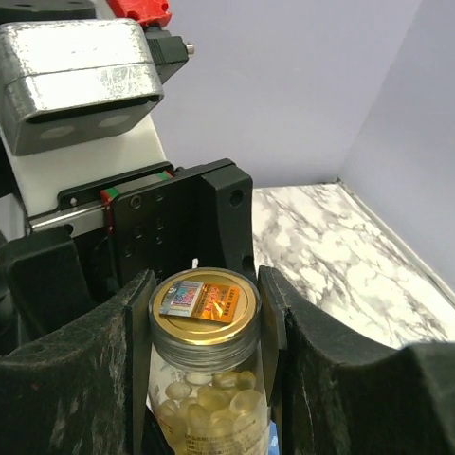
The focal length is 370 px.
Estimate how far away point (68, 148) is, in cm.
13.2
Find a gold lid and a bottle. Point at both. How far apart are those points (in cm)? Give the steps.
Gold lid: pixel (198, 332), depth ~ 11.9 cm
Bottle: pixel (207, 386), depth ~ 12.4 cm
Offset in the image plane ~ 2.0 cm
Depth offset = 12.4 - 11.9 = 0.5 cm
Distance = sqrt(offset in the image plane**2 + depth offset**2) = sqrt(2.0**2 + 0.5**2) = 2.1 cm
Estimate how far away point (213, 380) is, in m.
0.123
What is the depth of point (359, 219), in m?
0.842
